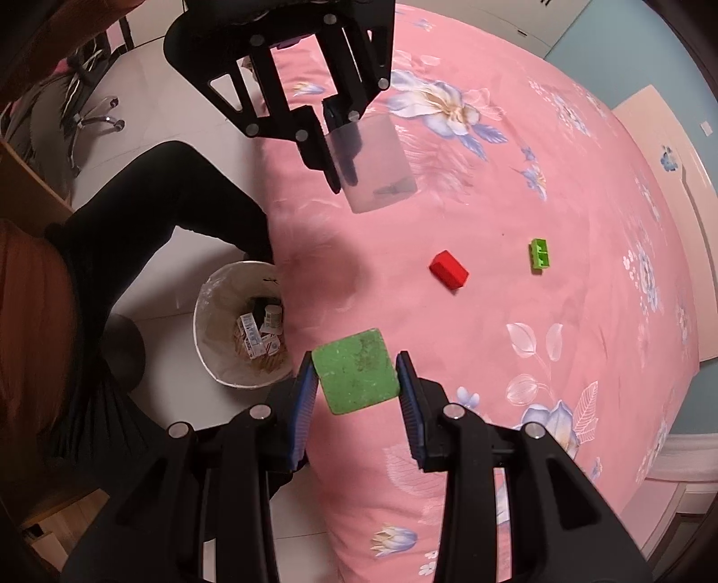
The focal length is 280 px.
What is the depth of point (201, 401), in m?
0.678
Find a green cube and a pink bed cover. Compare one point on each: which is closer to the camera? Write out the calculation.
Green cube: at (357, 375), depth ≈ 10.5 cm
Pink bed cover: at (587, 349), depth ≈ 32.7 cm
Depths: 10.5 < 32.7
Answer: green cube
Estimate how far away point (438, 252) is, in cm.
29.8
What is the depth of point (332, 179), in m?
0.161
